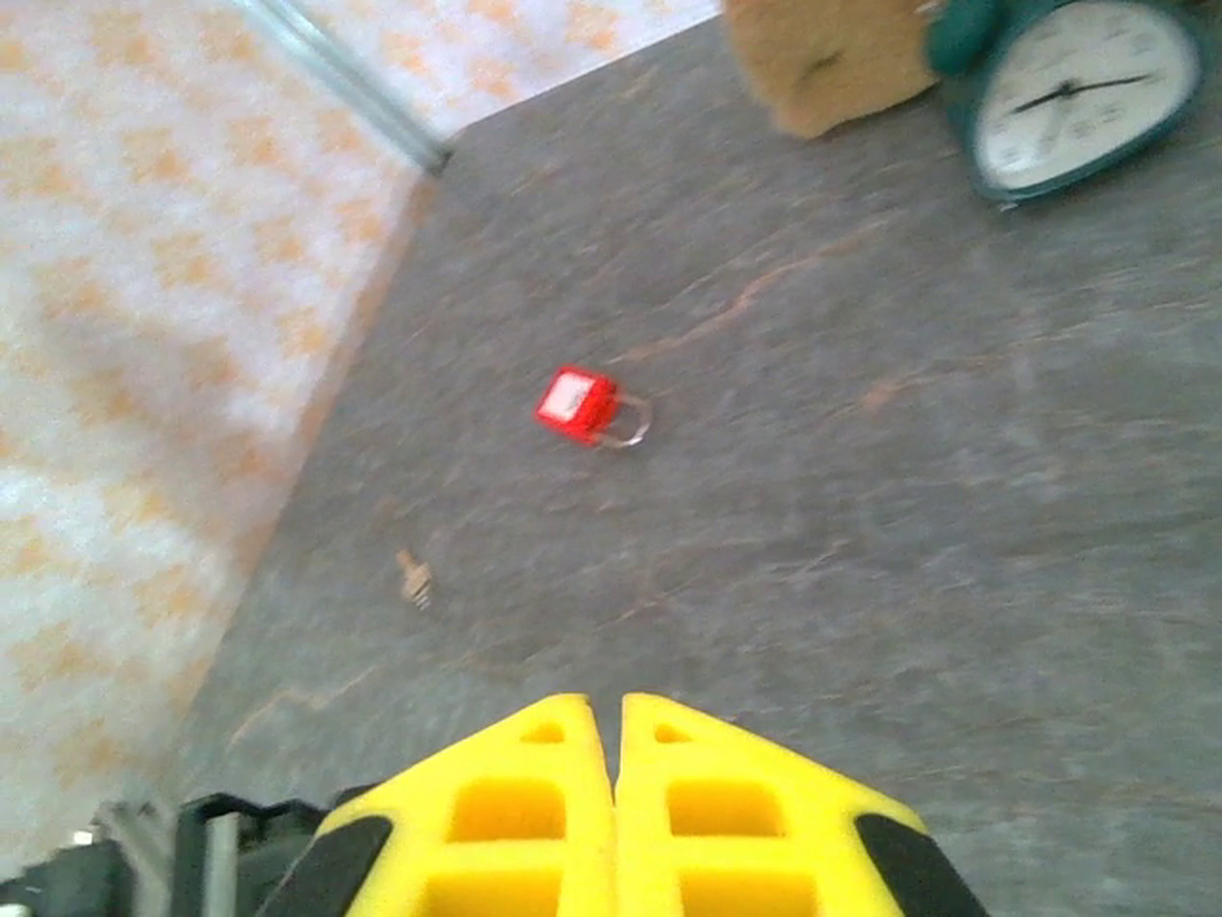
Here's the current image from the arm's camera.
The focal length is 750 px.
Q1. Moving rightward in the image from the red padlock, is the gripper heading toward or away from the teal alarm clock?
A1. toward

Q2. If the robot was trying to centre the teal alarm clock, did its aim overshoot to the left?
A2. yes

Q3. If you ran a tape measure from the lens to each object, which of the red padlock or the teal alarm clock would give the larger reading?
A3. the red padlock

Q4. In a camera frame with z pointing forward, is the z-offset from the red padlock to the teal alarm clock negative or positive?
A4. negative

